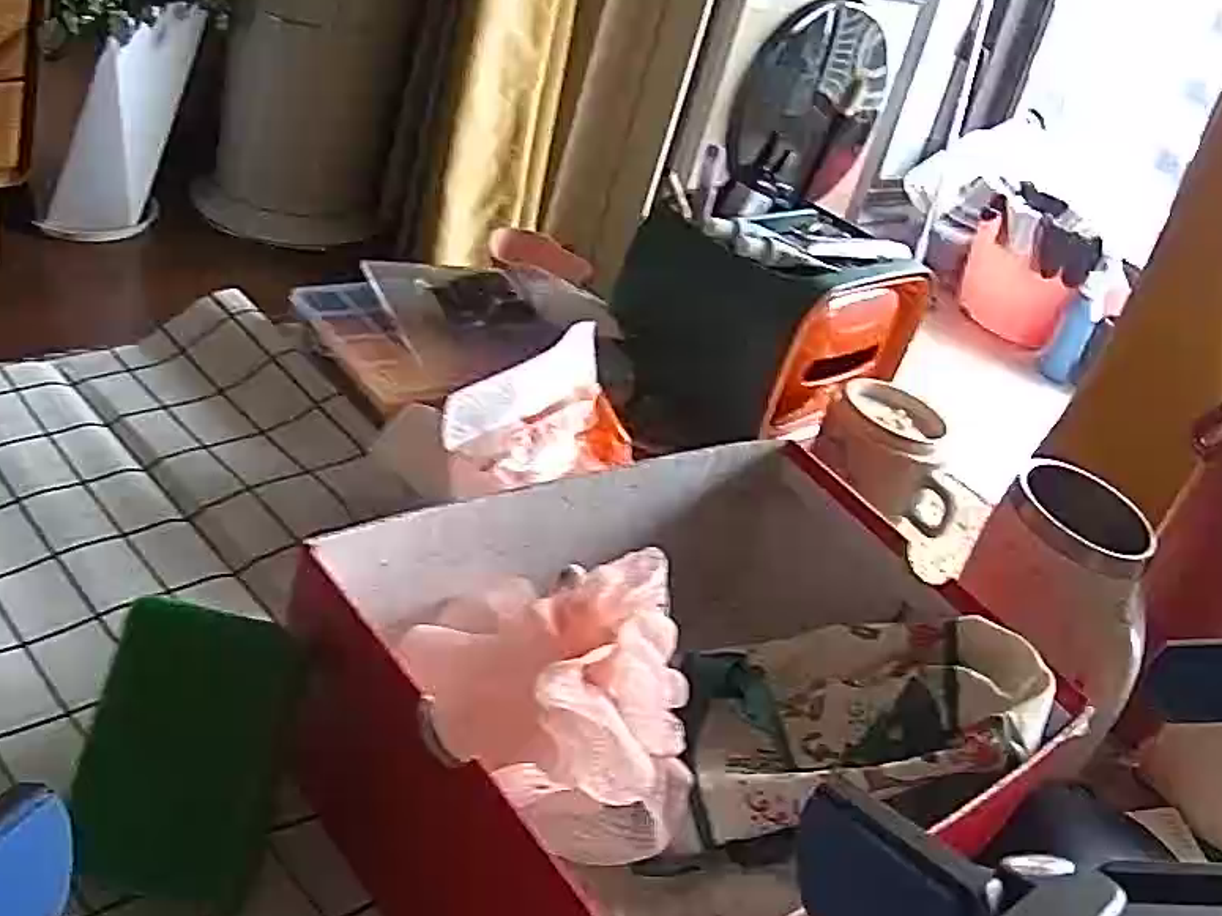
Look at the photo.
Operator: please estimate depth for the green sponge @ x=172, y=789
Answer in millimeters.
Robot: Roughly 401 mm.
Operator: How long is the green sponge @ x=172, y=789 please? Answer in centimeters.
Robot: Roughly 10.4 cm.
